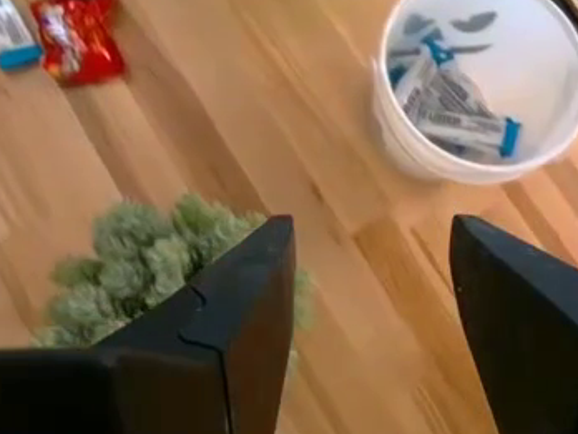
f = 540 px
If the wrist camera were rolled a half turn about its viewing axis before the shot, which side of the spiky plant seen at <146, 253> would the white cup seen at <487, 70> appear on, left or right?
left

To carry something from the spiky plant seen at <146, 253> over to the white cup seen at <487, 70>, which direction in the camera image does the arm travel, right or left?
right

